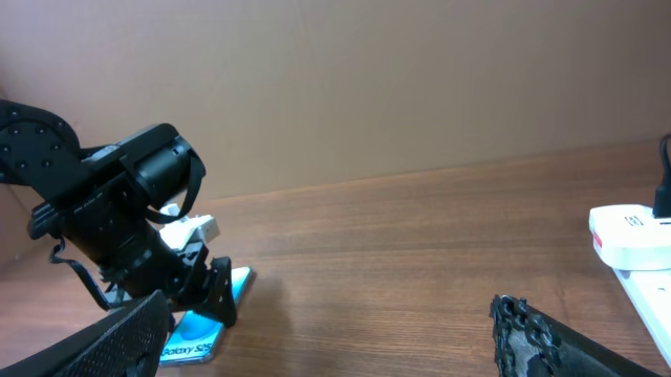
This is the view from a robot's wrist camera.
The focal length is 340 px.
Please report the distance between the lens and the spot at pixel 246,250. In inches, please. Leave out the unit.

20.8

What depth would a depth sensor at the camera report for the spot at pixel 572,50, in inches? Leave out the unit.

18.5

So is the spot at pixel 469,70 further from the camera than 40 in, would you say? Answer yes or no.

no

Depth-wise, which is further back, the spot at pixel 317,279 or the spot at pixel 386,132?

spot at pixel 386,132

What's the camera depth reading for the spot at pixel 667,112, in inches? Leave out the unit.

18.6

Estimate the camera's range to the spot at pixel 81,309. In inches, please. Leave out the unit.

20.0

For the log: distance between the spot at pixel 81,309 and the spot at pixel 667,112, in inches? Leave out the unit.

35.3

